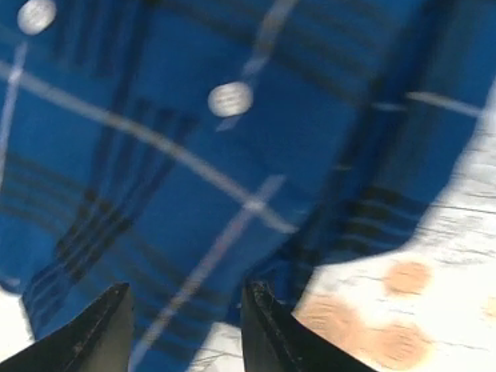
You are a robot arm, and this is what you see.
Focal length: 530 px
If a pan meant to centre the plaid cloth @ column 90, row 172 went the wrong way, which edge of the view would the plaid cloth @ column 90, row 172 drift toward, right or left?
Left
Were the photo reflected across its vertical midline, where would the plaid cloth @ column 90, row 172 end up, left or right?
Right
